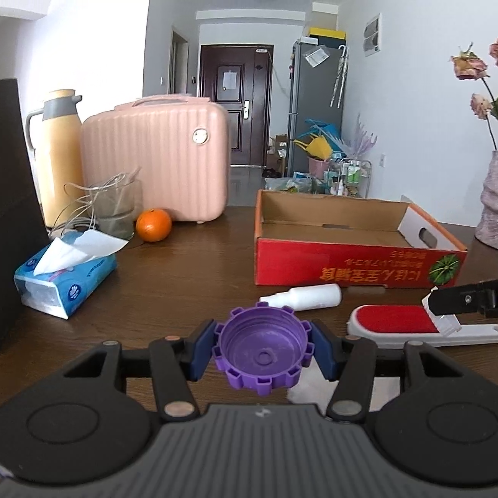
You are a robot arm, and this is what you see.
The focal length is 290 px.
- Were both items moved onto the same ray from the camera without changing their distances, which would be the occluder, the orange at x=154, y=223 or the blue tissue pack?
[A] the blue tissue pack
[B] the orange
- [A]
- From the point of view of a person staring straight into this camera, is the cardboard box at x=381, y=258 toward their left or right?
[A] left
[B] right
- [A]
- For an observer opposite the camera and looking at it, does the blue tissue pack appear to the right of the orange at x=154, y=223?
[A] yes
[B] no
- [A]
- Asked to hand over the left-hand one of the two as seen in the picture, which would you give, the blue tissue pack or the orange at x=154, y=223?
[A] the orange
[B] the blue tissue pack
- [B]
